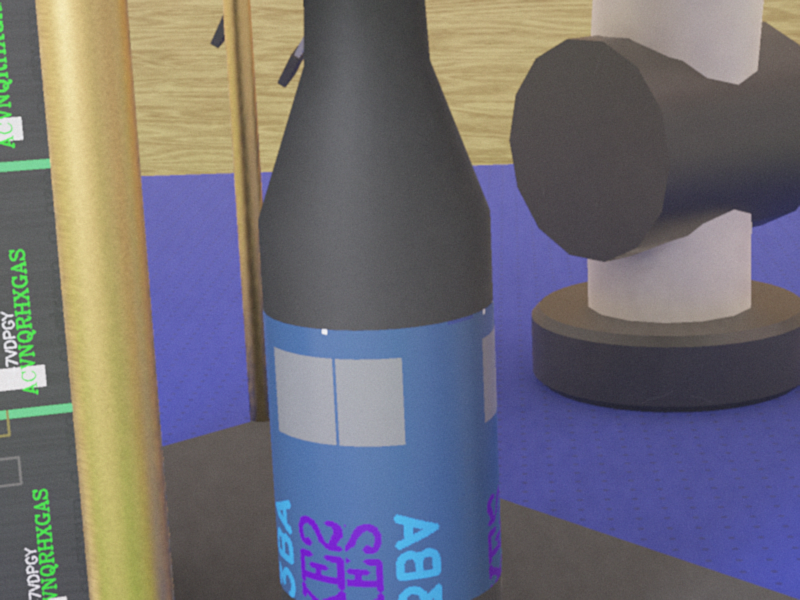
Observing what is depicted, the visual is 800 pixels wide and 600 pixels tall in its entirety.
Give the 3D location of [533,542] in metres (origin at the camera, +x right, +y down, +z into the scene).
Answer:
(0.046, 0.083, 0.586)

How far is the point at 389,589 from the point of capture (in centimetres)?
43.3

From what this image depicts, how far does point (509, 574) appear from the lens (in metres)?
0.56

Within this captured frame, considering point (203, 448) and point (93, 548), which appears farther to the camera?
point (203, 448)

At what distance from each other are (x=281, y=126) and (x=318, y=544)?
10.356ft

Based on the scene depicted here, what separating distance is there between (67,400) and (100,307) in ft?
0.64

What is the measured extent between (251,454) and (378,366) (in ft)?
0.92

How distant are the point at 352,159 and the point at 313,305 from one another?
3.7 cm

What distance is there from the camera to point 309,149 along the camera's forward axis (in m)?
0.42

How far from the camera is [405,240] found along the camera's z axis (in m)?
0.41

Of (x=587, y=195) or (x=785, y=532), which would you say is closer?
(x=785, y=532)

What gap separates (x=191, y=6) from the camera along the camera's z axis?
3.58m

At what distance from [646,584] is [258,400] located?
0.24m

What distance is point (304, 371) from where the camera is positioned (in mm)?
426

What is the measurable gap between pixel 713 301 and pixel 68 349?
57.5 cm

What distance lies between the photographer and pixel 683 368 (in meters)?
0.74

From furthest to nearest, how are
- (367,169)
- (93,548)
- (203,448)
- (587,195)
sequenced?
(587,195) > (203,448) > (367,169) > (93,548)

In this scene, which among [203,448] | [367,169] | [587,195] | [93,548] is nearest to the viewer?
[93,548]

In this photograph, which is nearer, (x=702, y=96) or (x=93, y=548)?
(x=93, y=548)

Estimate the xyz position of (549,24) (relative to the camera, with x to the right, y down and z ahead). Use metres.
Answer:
(0.286, -0.526, 3.268)

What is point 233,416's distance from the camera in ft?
2.55

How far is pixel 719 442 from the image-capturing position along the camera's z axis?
2.335 ft

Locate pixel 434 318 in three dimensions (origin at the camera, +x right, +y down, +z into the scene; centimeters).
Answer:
(0.8, 0.5, 42.0)
